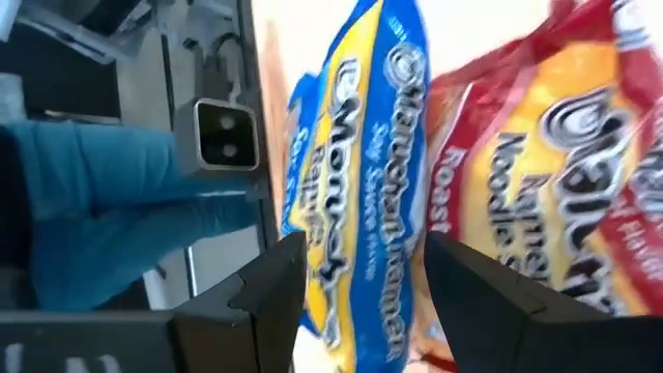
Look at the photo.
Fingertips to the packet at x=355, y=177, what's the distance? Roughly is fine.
It's 0.02 m.
